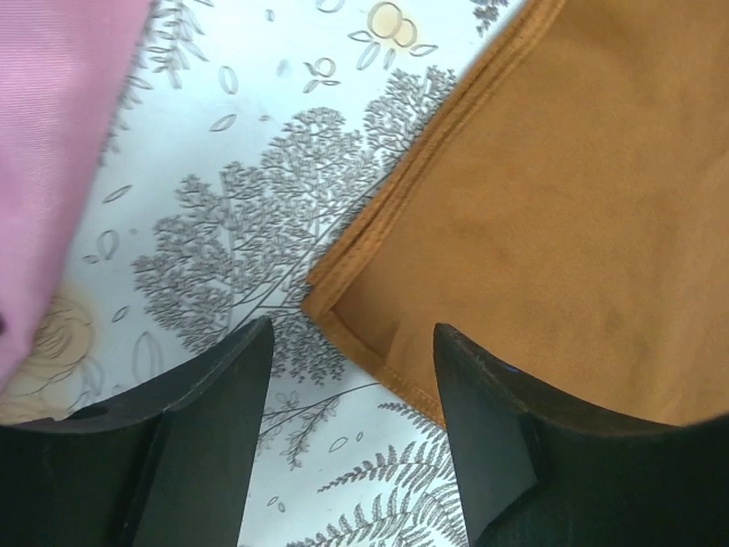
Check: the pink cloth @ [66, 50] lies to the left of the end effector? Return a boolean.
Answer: True
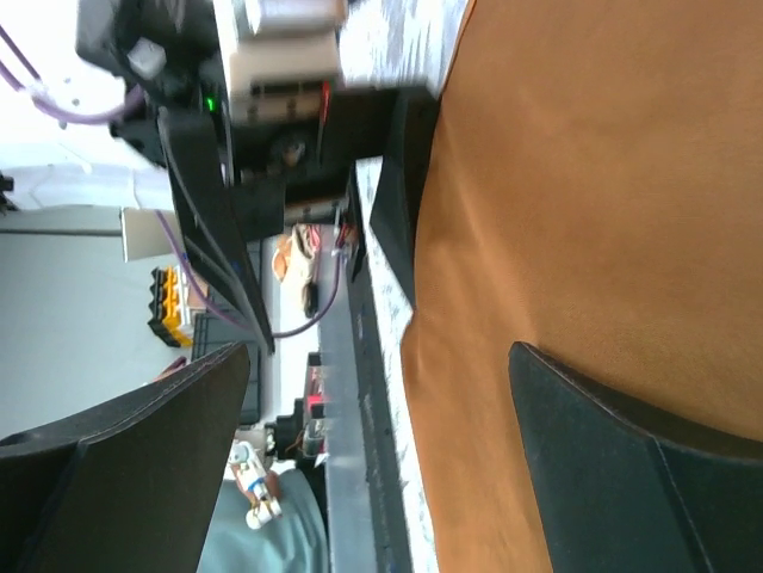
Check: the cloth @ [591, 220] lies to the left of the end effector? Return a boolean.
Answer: False
